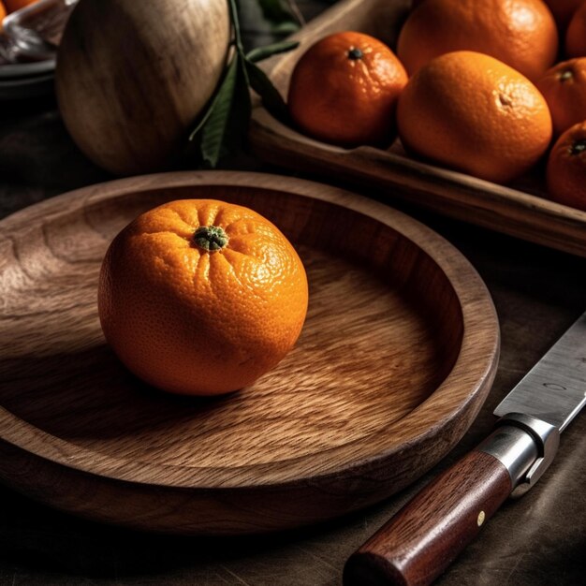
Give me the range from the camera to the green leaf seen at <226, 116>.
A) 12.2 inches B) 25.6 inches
B) 25.6 inches
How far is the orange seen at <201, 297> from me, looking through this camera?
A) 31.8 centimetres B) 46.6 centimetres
B) 46.6 centimetres
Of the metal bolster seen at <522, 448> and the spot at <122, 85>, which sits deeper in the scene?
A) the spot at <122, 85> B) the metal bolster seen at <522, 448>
A) the spot at <122, 85>
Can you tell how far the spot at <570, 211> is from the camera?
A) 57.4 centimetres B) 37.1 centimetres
A) 57.4 centimetres
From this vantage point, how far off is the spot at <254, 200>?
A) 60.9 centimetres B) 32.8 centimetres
A) 60.9 centimetres
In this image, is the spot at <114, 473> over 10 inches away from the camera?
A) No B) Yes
B) Yes
